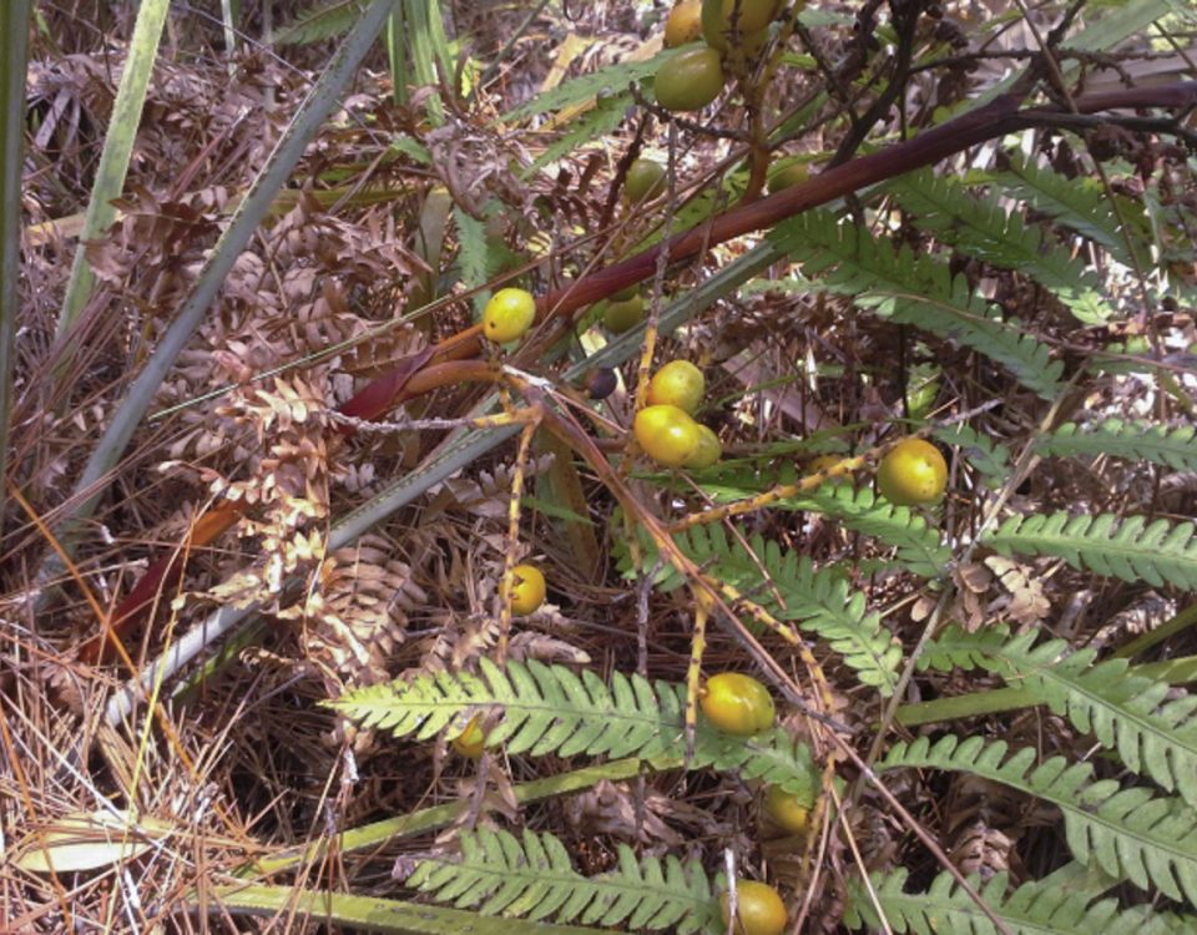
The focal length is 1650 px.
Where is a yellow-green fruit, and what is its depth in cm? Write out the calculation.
Pixel: (690, 80)
Opposite edges: (657, 102), (718, 59)
Span in the image = √((718 − 657)² + (102 − 59)²) = 75 px
True span ≈ 1.9 cm
Distance from the camera = focal length × true span / span in the image = 1650 × 1.9 / 75 = 41.8 cm
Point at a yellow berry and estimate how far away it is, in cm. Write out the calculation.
Pixel: (912, 473)
Opposite edges: (877, 488), (944, 460)
Span in the image = √((944 − 877)² + (488 − 460)²) = 73 px
True span ≈ 1.9 cm
Distance from the camera = focal length × true span / span in the image = 1650 × 1.9 / 73 = 42.9 cm
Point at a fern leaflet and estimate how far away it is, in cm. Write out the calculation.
Pixel: (577, 718)
Opposite edges: (327, 703), (809, 756)
Span in the image = √((809 − 327)² + (756 − 703)²) = 485 px
True span ≈ 12.8 cm
Distance from the camera = focal length × true span / span in the image = 1650 × 12.8 / 485 = 43.5 cm
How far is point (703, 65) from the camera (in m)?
0.424
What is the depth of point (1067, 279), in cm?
53.5
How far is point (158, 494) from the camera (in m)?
0.572
